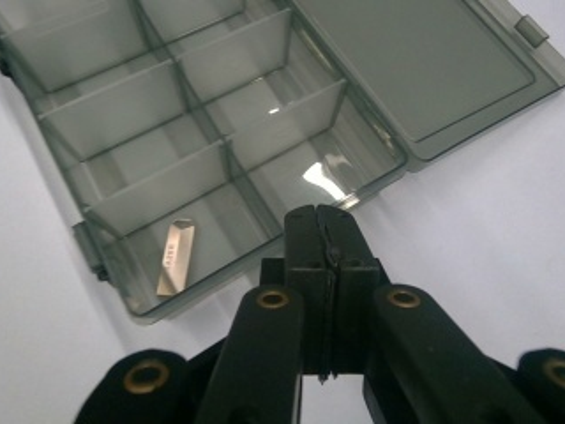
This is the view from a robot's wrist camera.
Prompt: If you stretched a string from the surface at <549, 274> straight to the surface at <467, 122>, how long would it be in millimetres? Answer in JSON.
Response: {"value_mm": 93}

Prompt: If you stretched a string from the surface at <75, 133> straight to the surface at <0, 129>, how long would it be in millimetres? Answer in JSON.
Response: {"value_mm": 60}

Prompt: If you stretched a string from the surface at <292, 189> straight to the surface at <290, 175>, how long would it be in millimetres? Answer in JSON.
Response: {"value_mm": 8}

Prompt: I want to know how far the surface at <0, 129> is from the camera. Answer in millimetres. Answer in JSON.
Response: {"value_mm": 204}

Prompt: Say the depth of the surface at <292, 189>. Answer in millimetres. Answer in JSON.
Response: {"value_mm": 201}

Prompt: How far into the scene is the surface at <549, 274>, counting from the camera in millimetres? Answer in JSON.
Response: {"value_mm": 195}

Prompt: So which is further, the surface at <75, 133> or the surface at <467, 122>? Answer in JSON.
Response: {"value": "surface at <467, 122>"}

